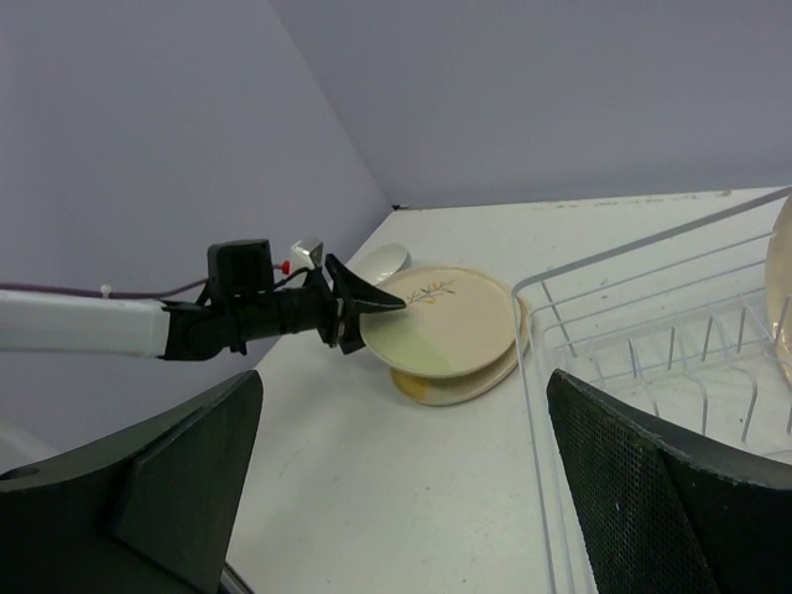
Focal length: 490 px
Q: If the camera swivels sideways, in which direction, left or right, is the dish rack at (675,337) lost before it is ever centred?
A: left
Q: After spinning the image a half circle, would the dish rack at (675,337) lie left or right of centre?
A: left
